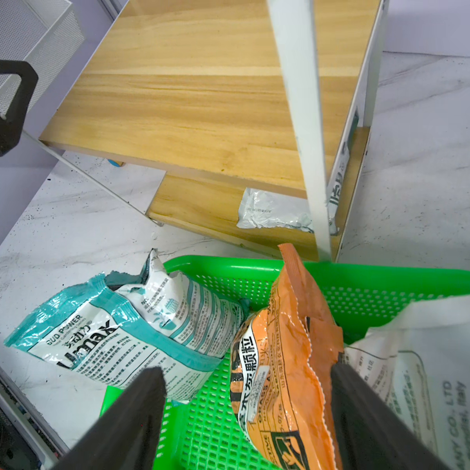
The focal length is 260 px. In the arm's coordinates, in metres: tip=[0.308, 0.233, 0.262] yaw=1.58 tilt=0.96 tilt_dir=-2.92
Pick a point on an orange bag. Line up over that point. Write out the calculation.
Orange bag: pixel (288, 346)
Where the gripper would land: (284, 377)
Gap right in the picture: about 0.003 m
Gap up in the picture: about 0.017 m
Picture right, in the arm's axes = (cos(yaw), sin(yaw)) = (cos(1.58), sin(1.58)) = (-0.009, 1.000)
Picture up, in the arm's axes = (-sin(yaw), cos(yaw)) = (-1.000, -0.009)
Move = gap right * picture right + gap up * picture up = 0.003 * (-0.009, 1.000) + 0.017 * (-1.000, -0.009) = (-0.017, 0.003) m
New position = tip + move = (0.308, 0.233) + (-0.017, 0.003) = (0.291, 0.236) m
Length of the move = sqrt((-0.017)^2 + 0.003^2) = 0.017 m
Lined up before moving (within 0.02 m)? 0.017 < 0.02, so yes
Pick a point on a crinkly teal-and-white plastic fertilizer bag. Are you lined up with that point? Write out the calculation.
Crinkly teal-and-white plastic fertilizer bag: pixel (118, 325)
Where the gripper would land: (284, 377)
Gap right in the picture: about -0.122 m
Gap up in the picture: about 0.031 m
Picture right, in the arm's axes = (cos(yaw), sin(yaw)) = (cos(1.58), sin(1.58)) = (-0.009, 1.000)
Picture up, in the arm's axes = (-sin(yaw), cos(yaw)) = (-1.000, -0.009)
Move = gap right * picture right + gap up * picture up = -0.122 * (-0.009, 1.000) + 0.031 * (-1.000, -0.009) = (-0.030, -0.122) m
New position = tip + move = (0.308, 0.233) + (-0.030, -0.122) = (0.278, 0.111) m
Length of the move = sqrt((-0.030)^2 + (-0.122)^2) = 0.126 m
Lined up (within 0.02 m)? 0.126 >= 0.02, so no
